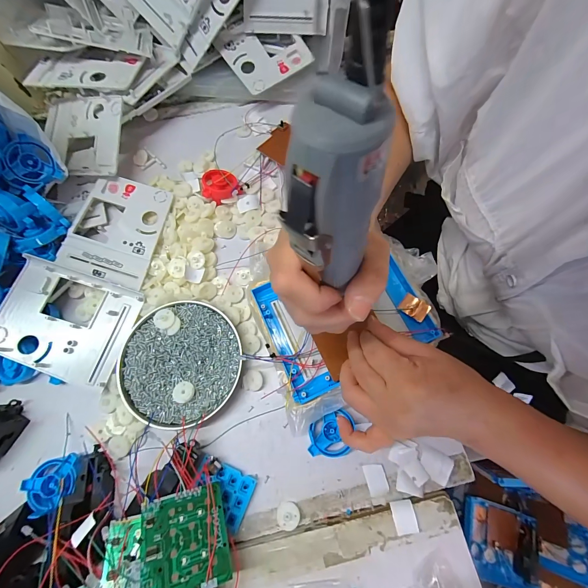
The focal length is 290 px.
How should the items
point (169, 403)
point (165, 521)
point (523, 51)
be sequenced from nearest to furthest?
point (523, 51)
point (165, 521)
point (169, 403)

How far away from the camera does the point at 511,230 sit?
244mm

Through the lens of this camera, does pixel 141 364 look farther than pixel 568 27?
Yes

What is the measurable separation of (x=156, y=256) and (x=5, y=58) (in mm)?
346

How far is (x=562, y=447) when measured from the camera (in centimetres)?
22.0

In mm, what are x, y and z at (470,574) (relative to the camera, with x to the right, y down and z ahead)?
(157, 249, 258)

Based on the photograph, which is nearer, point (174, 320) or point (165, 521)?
point (165, 521)

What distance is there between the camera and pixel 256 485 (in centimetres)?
30.1

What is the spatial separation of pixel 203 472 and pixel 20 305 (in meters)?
0.284

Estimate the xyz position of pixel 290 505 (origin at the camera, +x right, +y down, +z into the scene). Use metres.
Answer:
(-0.004, 0.215, 0.294)

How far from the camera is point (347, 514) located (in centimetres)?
28.9

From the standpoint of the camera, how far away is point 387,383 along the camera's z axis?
22.9 centimetres

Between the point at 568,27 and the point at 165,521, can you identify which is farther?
the point at 165,521

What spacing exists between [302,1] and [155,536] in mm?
654

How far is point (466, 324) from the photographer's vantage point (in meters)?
0.373

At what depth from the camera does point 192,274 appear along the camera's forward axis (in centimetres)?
36.4

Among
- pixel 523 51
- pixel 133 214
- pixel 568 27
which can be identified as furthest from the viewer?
pixel 133 214

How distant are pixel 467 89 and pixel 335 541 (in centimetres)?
42.1

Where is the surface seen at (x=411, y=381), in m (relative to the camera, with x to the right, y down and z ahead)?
(0.089, 0.067, 0.220)

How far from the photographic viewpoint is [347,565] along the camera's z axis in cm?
27.0

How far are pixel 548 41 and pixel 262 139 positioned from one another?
1.150ft

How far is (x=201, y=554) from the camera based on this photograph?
0.243 m

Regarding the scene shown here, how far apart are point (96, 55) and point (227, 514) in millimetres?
640
